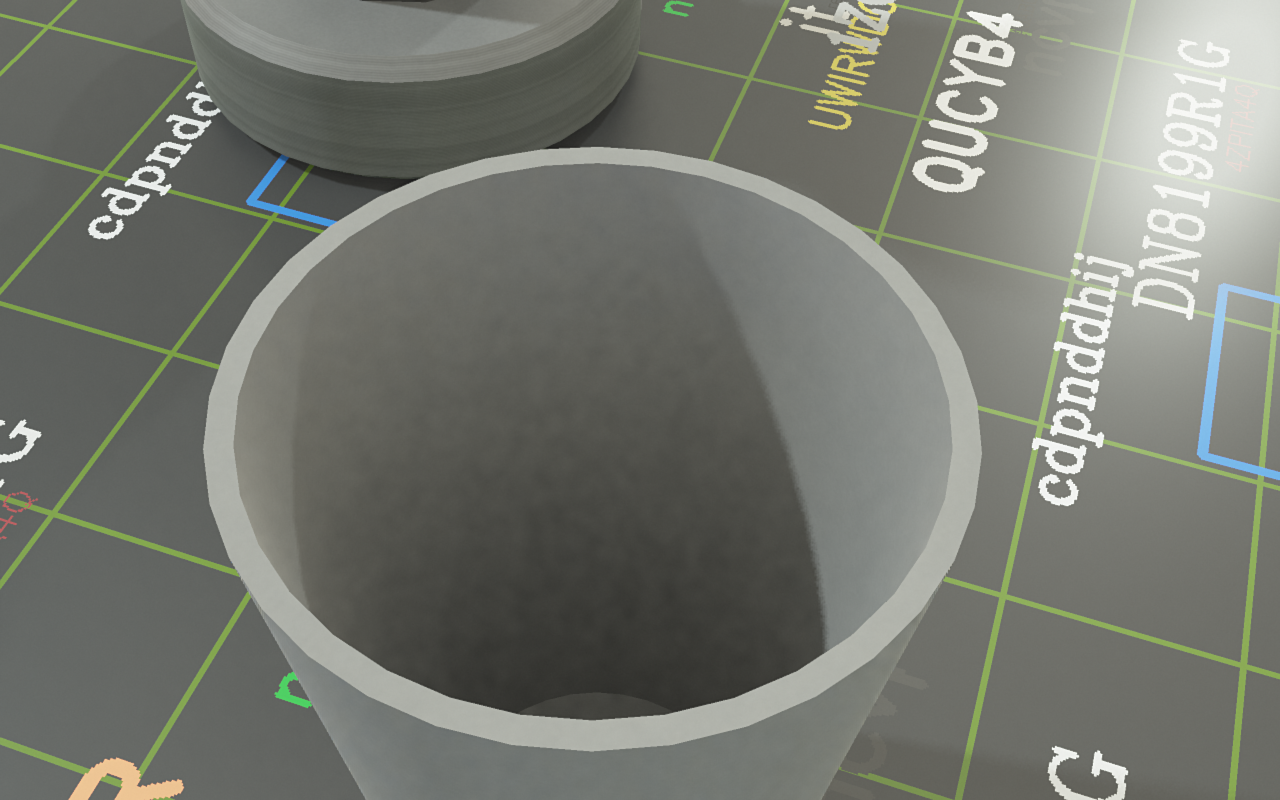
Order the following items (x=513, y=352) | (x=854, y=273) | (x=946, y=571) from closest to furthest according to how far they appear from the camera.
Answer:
(x=946, y=571) → (x=854, y=273) → (x=513, y=352)

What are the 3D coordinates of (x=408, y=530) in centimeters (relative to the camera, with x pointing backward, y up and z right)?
(-20.5, -1.8, -3.2)

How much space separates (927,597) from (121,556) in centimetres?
18.4

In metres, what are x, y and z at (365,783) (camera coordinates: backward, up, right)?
(-0.169, -0.044, -0.031)

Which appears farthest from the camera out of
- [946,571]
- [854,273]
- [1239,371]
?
[1239,371]

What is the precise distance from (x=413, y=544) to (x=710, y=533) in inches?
1.73

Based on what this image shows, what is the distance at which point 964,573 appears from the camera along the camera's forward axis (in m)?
0.278

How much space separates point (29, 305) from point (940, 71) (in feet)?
0.737

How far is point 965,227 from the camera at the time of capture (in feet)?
1.113

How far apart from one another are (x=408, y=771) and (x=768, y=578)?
0.263 feet

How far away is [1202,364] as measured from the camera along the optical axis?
1.029 ft

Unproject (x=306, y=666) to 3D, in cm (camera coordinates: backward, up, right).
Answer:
(-14.1, -2.5, -3.2)

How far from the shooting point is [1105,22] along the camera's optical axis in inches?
15.40

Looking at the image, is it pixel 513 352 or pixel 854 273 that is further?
pixel 513 352

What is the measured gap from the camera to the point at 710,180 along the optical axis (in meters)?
0.179

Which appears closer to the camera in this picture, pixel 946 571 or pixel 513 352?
pixel 946 571

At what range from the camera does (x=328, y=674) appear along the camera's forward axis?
136mm

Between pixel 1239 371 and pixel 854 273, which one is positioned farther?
pixel 1239 371

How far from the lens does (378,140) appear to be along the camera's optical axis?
0.332m

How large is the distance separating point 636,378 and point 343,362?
0.044m

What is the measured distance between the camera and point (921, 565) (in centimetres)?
14.3

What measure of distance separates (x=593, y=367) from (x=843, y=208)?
0.506ft

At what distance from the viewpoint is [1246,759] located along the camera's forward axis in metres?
0.255
